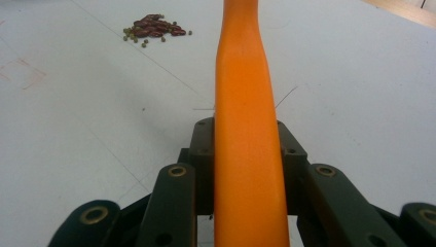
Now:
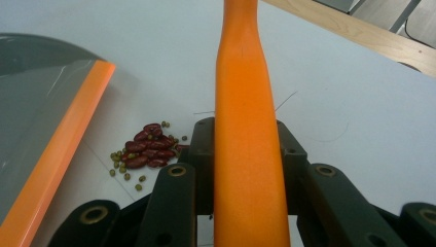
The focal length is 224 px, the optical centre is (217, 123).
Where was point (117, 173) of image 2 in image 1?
[128, 39]
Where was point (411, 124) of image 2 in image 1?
[334, 22]
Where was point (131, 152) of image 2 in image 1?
[137, 26]
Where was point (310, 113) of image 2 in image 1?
[264, 14]
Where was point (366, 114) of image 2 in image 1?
[304, 16]
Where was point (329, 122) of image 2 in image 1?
[277, 19]
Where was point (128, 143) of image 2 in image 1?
[135, 22]
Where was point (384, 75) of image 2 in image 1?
out of view
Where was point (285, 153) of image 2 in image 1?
on the gripper
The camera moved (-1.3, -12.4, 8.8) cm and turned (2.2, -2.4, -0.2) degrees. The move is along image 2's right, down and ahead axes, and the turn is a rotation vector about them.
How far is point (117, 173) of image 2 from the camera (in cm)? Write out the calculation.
In image 1: (128, 39)
Lens distortion: small
Corrected for the turn = (128, 39) rotated by (-2.2, 2.4, 0.2) degrees = (140, 50)
Parallax in y = 50 − 173 = -123 px
Pixels from centre = 50 − 123 = -73 px
Depth = (focal length × move down − pixels from centre × move ahead) / parallax = (224 × (-12.4) − (-73) × 8.8) / (-123) = (-2777.6 − (-642.4)) / (-123) = -2135.2 / (-123) = 17.4 cm
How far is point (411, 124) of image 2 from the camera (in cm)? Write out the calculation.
In image 1: (334, 22)
Lens distortion: small
Corrected for the turn = (334, 22) rotated by (-2.2, 2.4, 0.2) degrees = (344, 30)
Parallax in y = 30 − 124 = -94 px
Pixels from centre = 30 − 123 = -93 px
Depth = (focal length × move down − pixels from centre × move ahead) / parallax = (224 × (-12.4) − (-93) × 8.8) / (-94) = (-2777.6 − (-818.4)) / (-94) = -1959.2 / (-94) = 20.8 cm
